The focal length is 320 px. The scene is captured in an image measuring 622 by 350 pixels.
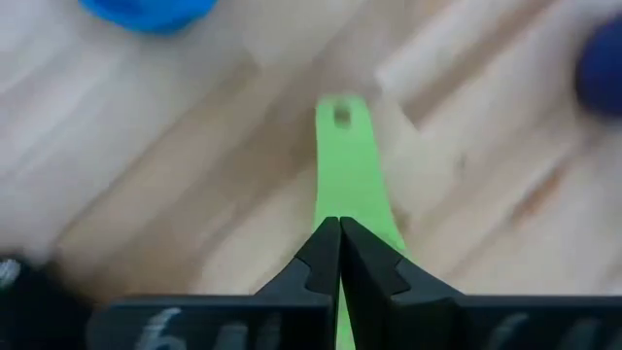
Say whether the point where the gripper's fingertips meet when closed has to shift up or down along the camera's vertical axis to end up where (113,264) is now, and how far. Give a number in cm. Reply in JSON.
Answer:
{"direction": "down", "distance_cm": 3.0}

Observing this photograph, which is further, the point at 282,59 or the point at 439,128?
the point at 439,128

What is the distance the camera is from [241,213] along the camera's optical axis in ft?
0.611

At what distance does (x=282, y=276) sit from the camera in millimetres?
65

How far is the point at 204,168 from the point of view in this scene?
179 mm

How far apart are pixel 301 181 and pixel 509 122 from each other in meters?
0.145

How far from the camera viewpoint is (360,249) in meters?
0.079

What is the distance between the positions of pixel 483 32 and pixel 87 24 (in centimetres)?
22.6

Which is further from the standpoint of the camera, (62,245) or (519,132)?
(519,132)

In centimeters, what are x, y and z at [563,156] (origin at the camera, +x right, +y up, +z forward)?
(17.7, 1.6, 22.1)

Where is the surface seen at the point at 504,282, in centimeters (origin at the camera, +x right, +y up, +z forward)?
(14.0, -7.6, 22.8)

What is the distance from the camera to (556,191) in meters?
0.224

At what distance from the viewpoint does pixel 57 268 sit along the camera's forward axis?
0.172 metres

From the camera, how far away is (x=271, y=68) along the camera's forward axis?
177 millimetres

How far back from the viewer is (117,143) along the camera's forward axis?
0.168m

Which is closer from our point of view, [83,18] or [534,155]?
[83,18]

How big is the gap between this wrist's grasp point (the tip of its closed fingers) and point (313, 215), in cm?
8.5

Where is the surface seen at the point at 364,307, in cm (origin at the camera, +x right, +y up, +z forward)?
(1.2, -3.0, 7.4)

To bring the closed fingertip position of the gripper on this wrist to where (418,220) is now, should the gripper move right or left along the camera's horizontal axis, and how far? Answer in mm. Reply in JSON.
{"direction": "right", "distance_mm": 59}

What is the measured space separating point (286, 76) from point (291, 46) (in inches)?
0.66

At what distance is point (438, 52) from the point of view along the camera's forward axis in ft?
0.634

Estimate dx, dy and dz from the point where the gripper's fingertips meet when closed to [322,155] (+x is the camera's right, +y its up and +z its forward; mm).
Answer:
(-5, 32, 62)

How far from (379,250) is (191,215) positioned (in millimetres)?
134

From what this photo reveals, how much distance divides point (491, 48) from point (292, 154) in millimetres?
144

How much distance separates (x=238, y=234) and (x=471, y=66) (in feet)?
0.589
